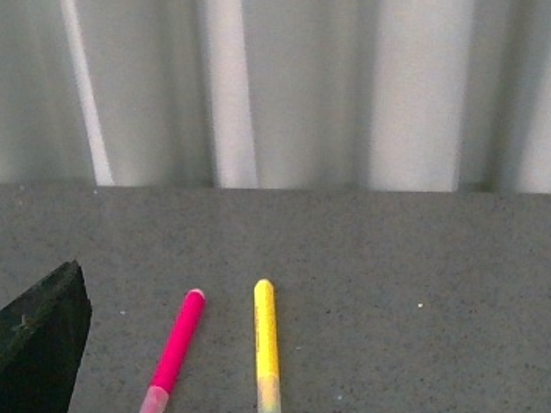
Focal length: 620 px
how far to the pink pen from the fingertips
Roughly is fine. 37 cm
